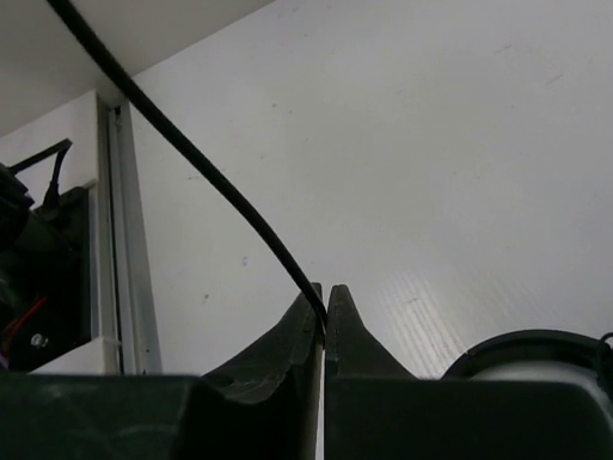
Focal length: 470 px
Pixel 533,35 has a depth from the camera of 0.413 m.
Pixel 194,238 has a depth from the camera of 0.419 m.
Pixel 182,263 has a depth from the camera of 0.406 m.
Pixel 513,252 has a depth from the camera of 0.299 m.
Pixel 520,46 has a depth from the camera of 0.411 m.
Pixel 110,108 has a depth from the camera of 0.647 m.
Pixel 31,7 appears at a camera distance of 0.552 m.
